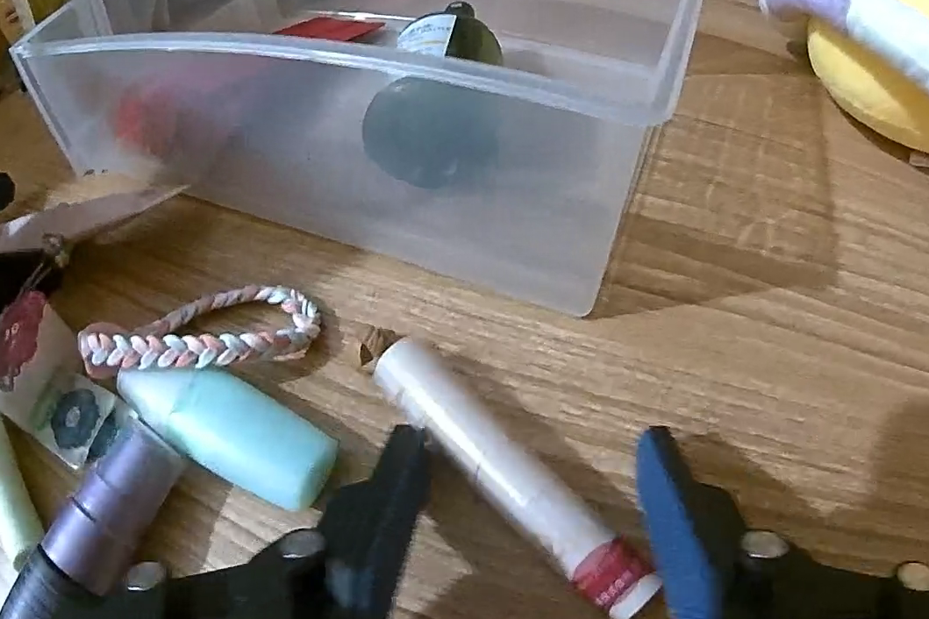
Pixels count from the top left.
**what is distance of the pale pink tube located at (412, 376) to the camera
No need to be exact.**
around 0.13 metres

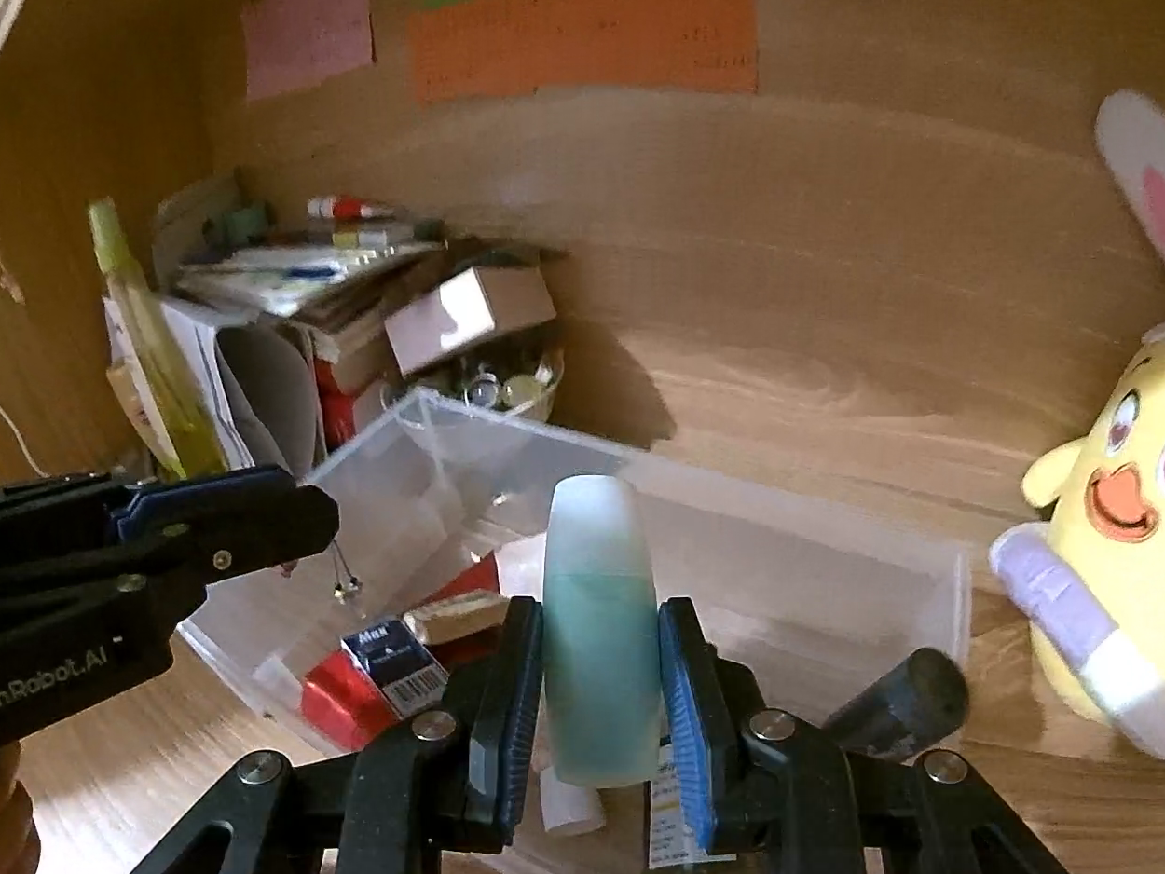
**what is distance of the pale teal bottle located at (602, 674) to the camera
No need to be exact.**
around 0.11 metres

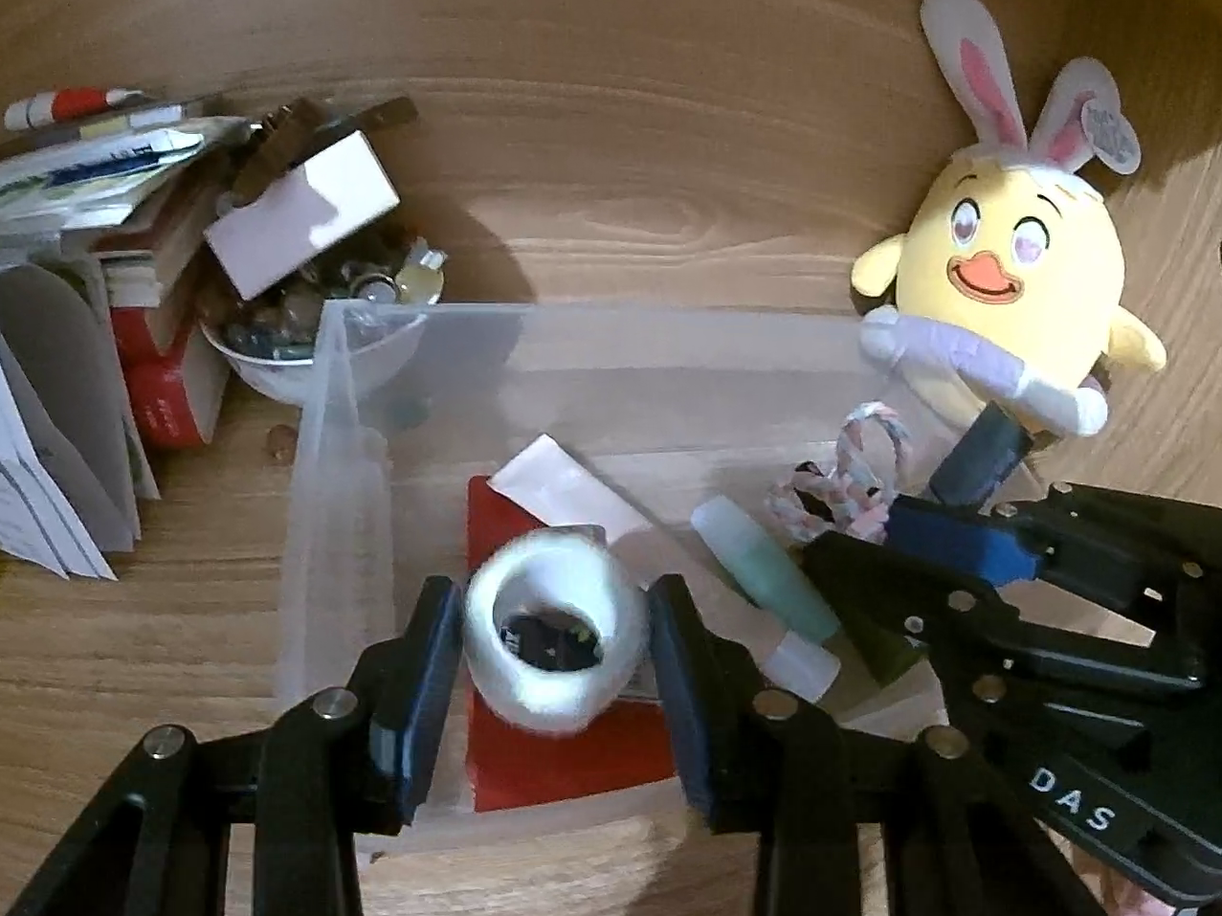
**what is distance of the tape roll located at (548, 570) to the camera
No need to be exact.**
around 0.12 metres

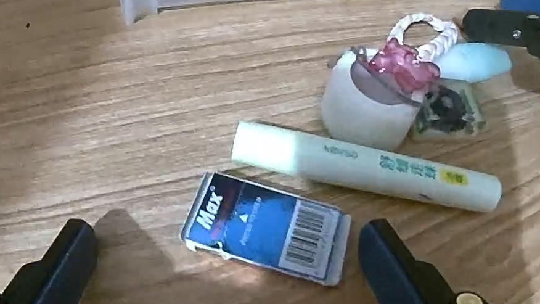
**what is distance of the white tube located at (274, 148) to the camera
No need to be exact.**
around 0.13 metres

